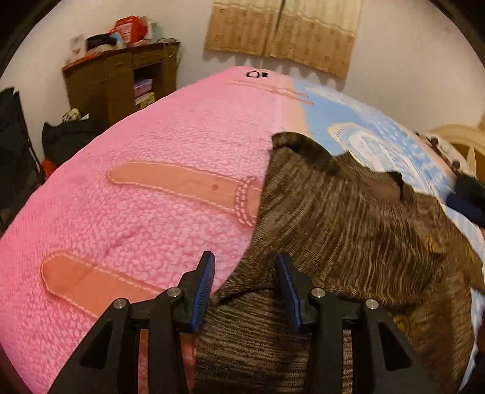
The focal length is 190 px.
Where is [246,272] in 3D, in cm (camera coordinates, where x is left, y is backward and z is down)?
(-0.2, -11.1, 3.9)

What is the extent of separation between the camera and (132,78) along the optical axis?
96.8 centimetres

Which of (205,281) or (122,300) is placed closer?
(122,300)

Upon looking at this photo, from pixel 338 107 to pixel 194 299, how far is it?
27.63 inches

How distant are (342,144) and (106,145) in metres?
0.37

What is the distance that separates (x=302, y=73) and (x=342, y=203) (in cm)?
196.6

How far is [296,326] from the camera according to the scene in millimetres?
63

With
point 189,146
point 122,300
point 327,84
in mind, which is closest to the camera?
point 122,300

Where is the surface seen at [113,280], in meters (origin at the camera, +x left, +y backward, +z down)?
(0.082, -0.091, 0.045)

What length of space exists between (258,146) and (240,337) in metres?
0.19

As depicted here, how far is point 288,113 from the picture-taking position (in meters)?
0.33

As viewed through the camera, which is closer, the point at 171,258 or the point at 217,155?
the point at 171,258

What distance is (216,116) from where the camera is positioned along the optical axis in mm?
264

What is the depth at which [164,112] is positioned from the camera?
0.26 m

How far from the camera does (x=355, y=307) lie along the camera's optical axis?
0.07 metres

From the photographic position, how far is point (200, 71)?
5.211 feet

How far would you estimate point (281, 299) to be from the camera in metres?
0.10
